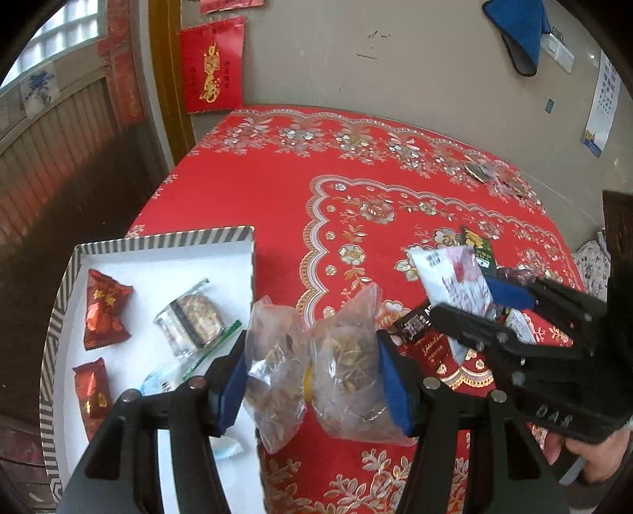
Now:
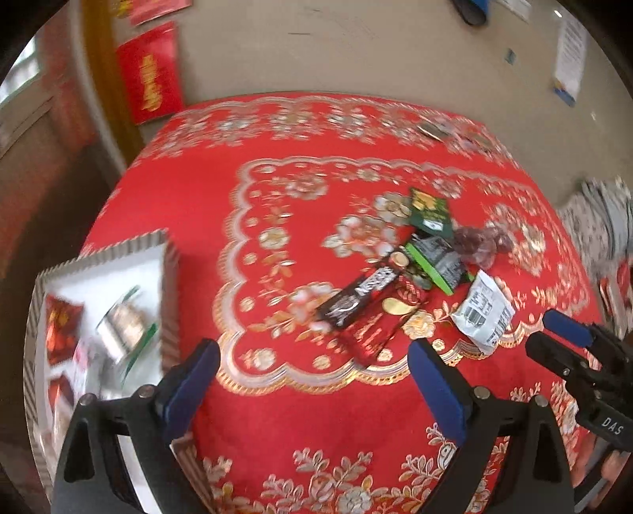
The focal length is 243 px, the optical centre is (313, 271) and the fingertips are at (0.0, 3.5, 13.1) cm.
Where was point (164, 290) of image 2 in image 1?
[253, 288]
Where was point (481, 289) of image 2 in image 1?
[514, 322]
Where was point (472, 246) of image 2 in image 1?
[511, 284]
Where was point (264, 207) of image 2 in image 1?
[340, 223]
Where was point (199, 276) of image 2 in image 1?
[277, 280]
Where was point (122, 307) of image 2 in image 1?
[195, 297]
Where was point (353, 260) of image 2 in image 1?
[419, 285]
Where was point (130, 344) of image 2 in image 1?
[204, 337]
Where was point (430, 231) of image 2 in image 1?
[479, 267]
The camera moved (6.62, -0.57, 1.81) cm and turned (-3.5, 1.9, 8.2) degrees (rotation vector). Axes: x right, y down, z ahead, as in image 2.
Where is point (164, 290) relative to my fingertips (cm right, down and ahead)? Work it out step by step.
Same point in image 1: (253, 288)
Lens distortion: too large to triangulate
Depth by eye ~ 16.6 cm
Right of the camera ~ -11.7 cm
Down from the camera ~ 1.5 cm
Offset = (right, down, depth) - fingertips = (-11.7, 1.5, 16.6) - (0.0, 3.5, 13.1) = (-11.7, -2.0, 3.5) cm
Would the fingertips close on that exact spot? no
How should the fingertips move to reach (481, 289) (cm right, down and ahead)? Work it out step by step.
Same point in image 1: (514, 322)
Lens distortion: too large to triangulate
Depth by eye ~ 19.7 cm
Right of the camera ~ 16.6 cm
Down from the camera ~ 1.7 cm
Offset = (right, down, depth) - fingertips = (16.6, 1.7, 19.7) - (0.0, 3.5, 13.1) = (16.6, -1.8, 6.6) cm
Would the fingertips close on that exact spot? no
